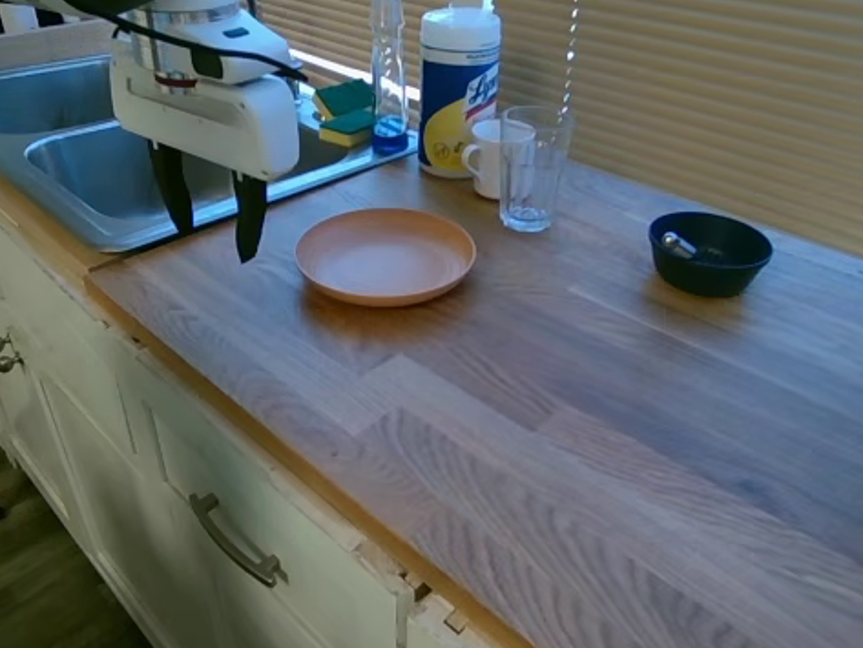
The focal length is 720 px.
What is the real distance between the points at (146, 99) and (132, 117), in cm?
3.3
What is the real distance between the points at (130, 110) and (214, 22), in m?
0.146
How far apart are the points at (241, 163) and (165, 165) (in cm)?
11.6
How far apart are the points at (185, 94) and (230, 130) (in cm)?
5.7
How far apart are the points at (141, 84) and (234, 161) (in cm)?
11.8
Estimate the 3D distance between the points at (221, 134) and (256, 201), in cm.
6.8
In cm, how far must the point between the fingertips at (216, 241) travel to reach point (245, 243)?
5.5
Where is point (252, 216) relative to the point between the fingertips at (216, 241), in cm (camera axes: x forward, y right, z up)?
-5.1, 4.5, 1.9
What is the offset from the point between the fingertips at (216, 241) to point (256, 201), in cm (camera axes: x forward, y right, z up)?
-5.7, 5.0, 3.2
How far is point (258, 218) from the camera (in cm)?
63.6
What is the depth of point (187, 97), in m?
0.590
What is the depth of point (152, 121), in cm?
62.7
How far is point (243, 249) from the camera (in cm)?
64.1
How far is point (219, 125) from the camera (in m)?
0.577
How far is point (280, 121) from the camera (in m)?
0.556
